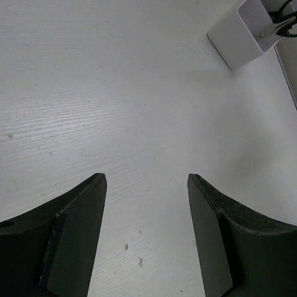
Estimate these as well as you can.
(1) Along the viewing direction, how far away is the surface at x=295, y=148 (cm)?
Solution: roughly 56.8cm
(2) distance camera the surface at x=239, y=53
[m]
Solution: roughly 0.444m
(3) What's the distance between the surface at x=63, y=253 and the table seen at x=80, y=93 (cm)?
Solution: roughly 23.8cm
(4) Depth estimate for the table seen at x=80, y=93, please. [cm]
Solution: roughly 29.1cm
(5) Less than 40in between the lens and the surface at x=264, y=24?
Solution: yes
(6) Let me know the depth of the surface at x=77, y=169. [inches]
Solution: roughly 10.6in
